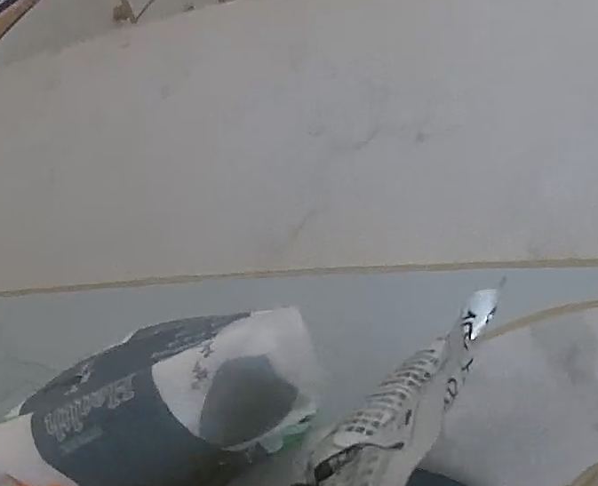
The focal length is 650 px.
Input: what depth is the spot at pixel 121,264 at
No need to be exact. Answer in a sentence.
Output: The spot at pixel 121,264 sits about 336 millimetres away.
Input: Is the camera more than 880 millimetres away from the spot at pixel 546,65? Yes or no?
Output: no
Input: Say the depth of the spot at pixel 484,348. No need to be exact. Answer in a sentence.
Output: It's 240 millimetres away.
